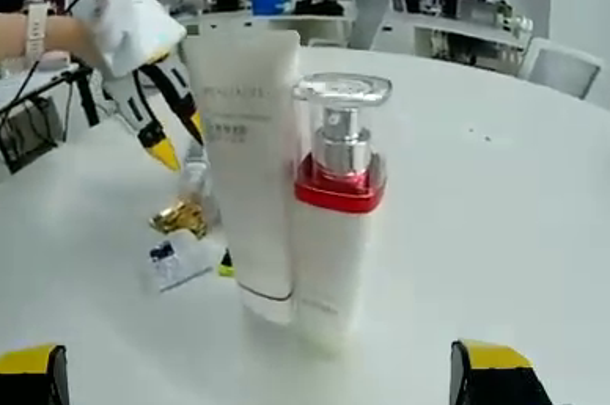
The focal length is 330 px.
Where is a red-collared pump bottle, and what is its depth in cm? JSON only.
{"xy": [341, 176], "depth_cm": 13.3}
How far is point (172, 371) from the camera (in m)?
0.200
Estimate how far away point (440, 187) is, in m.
0.333
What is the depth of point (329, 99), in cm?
11.9
